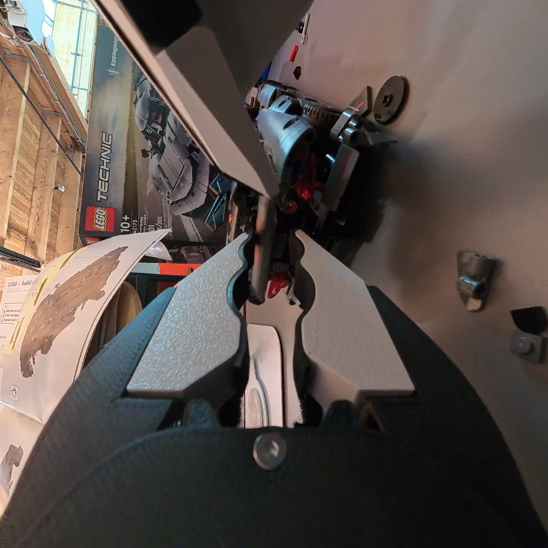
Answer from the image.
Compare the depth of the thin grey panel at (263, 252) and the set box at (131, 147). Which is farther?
set box
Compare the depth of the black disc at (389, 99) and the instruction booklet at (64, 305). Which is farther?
instruction booklet
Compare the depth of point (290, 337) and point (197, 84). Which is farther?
point (290, 337)
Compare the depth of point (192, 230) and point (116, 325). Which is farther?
point (192, 230)
